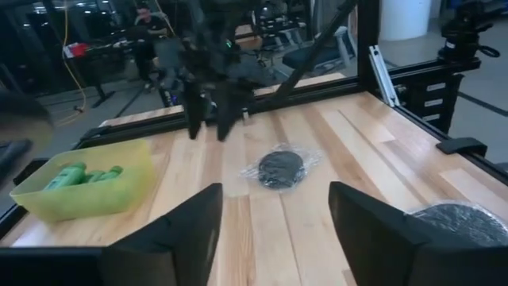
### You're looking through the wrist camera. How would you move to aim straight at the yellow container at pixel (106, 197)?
The offset is 24.1 centimeters left and 15.4 centimeters down.

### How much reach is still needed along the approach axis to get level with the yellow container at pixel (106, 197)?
24.6 centimeters along the approach axis.

